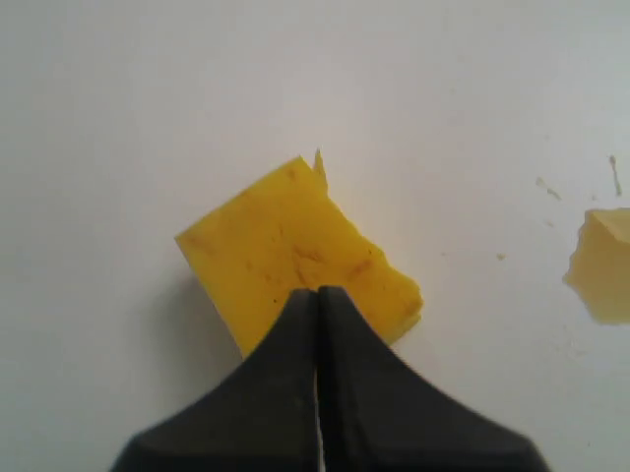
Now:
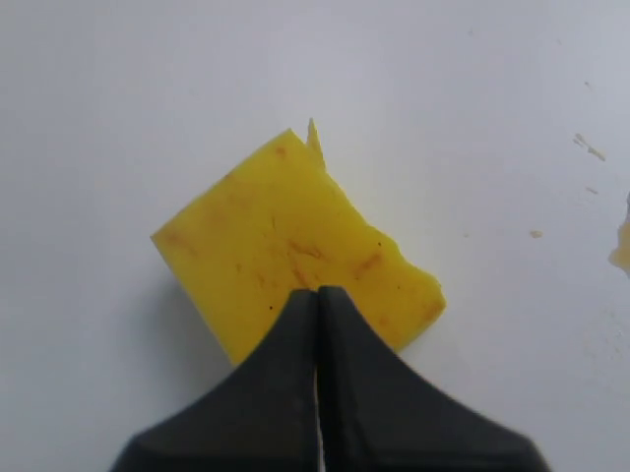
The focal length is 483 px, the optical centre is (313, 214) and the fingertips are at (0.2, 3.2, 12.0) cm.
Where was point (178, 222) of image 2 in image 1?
[199, 227]
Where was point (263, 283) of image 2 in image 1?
[269, 280]
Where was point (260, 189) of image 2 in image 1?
[271, 203]
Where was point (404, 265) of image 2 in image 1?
[389, 270]
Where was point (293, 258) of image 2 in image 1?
[296, 261]
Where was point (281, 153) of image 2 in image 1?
[291, 175]
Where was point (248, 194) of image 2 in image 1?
[261, 207]
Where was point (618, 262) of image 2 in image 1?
[570, 283]
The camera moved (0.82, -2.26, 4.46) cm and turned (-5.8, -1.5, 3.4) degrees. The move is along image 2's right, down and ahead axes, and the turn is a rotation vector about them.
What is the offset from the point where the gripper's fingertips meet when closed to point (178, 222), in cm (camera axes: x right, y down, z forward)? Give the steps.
Match in image 1: (199, 227)
Lens distortion: small
Corrected for the turn = (199, 227) rotated by (5.8, 1.5, -3.4) degrees = (212, 184)
Disparity in y = 184 - 222 = -38 px
Pixels from centre = 184 - 214 = -30 px
Depth = (focal length · move down - pixels from centre · move ahead) / disparity = (483 · (-2.26) - (-30) · 4.46) / (-38) = (-1091.58 - (-133.8)) / (-38) = -957.78 / (-38) = 25.2 cm
Right of the camera = (x - centre x) · depth / focal length = (178 - 313) · 25.2 / 483 = -7.0 cm
Down from the camera = (y - centre y) · depth / focal length = (222 - 214) · 25.2 / 483 = 0.4 cm
Offset = (right, down, depth) - fingertips = (-7.0, 0.4, 25.2) - (0.2, 3.2, 12.0) = (-7.2, -2.8, 13.2) cm
Would the fingertips close on that exact spot? no
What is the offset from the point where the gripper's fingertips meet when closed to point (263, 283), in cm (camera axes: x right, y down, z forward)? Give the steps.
Match in image 1: (269, 280)
Lens distortion: small
Corrected for the turn = (269, 280) rotated by (5.8, 1.5, -3.4) degrees = (285, 233)
Disparity in y = 233 - 283 = -50 px
Pixels from centre = 233 - 214 = 19 px
Depth = (focal length · move down - pixels from centre · move ahead) / disparity = (483 · (-2.26) - 19 · 4.46) / (-50) = (-1091.58 - 84.74) / (-50) = -1176.32 / (-50) = 23.5 cm
Right of the camera = (x - centre x) · depth / focal length = (263 - 313) · 23.5 / 483 = -2.4 cm
Down from the camera = (y - centre y) · depth / focal length = (283 - 214) · 23.5 / 483 = 3.4 cm
Offset = (right, down, depth) - fingertips = (-2.4, 3.4, 23.5) - (0.2, 3.2, 12.0) = (-2.6, 0.2, 11.5) cm
Would the fingertips close on that exact spot? no
